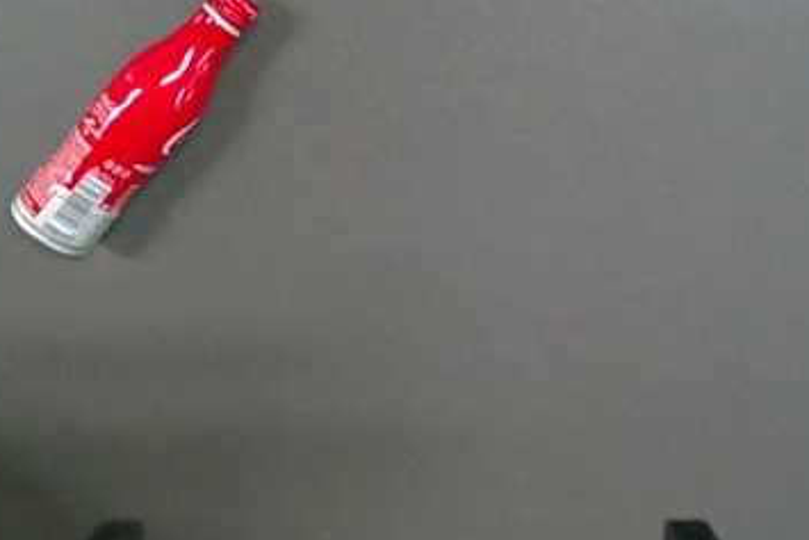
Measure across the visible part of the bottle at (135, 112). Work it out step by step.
Actual span ≈ 5.2 cm
Edges: (105, 86), (176, 147)
Span in the image = √((176 − 105)² + (147 − 86)²) = 94 px
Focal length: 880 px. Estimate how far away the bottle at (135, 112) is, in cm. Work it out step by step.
Depth = focal length × actual span / span in the image = 880 × 5.2 / 94 = 48.7 cm
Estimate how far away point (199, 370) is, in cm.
57.5
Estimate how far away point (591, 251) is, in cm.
56.6
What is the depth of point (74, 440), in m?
0.582
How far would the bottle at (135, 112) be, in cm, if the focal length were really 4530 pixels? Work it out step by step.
Depth = focal length × actual span / span in the image = 4530 × 5.2 / 94 = 250.6 cm
